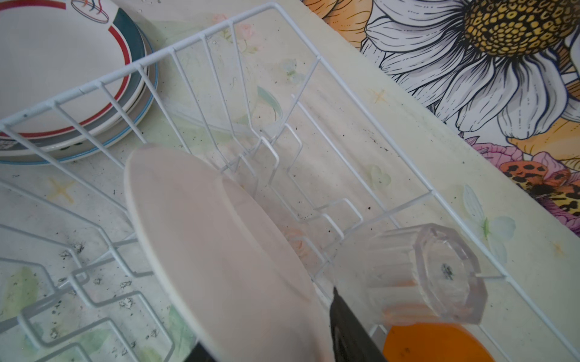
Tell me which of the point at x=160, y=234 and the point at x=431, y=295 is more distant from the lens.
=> point at x=431, y=295
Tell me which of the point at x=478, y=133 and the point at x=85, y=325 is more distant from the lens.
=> point at x=478, y=133
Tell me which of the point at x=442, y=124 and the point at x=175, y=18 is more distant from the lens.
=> point at x=442, y=124
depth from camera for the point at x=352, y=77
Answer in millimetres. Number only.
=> 334
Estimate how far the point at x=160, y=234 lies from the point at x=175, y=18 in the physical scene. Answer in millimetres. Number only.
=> 348
